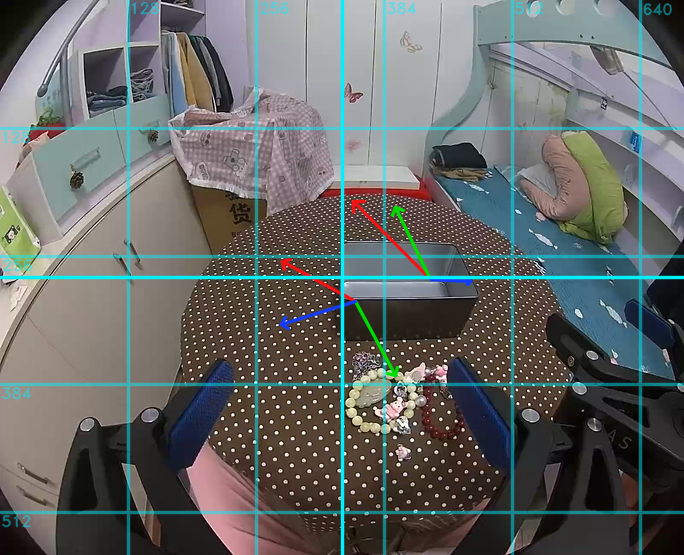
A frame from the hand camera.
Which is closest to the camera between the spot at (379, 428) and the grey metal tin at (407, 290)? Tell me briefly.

Going with the spot at (379, 428).

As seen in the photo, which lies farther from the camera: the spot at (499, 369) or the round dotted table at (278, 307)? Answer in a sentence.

The round dotted table at (278, 307) is the more distant one.

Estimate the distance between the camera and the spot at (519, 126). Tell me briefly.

Estimated at 1.319 metres.

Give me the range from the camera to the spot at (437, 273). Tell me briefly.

Looks like 0.345 metres.

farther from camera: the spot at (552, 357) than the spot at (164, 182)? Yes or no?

no

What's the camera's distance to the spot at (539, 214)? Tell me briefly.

Roughly 1.157 metres.

